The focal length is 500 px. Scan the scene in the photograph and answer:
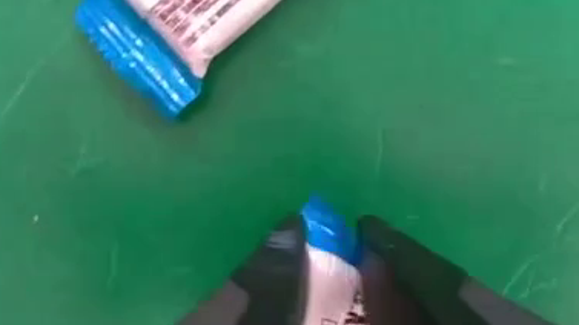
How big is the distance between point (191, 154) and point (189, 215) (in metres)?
0.01

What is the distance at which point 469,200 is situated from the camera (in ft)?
0.37

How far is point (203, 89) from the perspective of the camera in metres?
0.11

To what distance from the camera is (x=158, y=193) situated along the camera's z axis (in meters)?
0.12

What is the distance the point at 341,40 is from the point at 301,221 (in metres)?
0.04

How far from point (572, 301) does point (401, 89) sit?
0.202 feet

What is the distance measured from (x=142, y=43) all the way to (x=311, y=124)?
0.132 feet

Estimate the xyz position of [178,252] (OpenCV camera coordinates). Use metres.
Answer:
(-0.025, 0.021, 0.115)

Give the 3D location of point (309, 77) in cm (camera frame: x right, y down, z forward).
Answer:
(0.4, -1.9, 11.2)

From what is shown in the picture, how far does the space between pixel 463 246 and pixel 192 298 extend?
0.06m

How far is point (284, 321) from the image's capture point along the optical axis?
0.207ft

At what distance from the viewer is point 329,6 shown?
4.37 inches

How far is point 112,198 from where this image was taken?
0.12m

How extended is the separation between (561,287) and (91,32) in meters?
0.12

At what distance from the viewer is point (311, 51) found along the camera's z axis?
0.367 ft

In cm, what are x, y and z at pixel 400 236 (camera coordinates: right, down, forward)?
(2.0, 1.4, 9.3)

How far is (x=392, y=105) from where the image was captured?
0.11 meters

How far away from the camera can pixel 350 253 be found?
105mm
